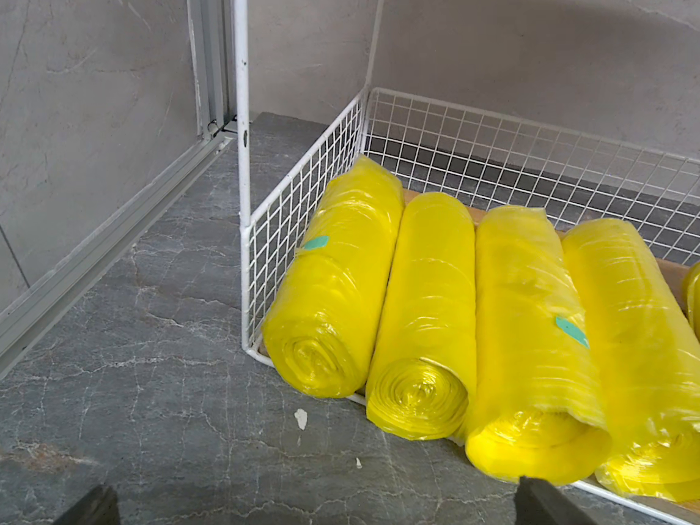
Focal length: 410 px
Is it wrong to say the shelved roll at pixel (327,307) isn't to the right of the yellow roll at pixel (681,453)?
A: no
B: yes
A
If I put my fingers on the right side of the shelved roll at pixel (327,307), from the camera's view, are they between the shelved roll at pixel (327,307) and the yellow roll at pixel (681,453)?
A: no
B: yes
B
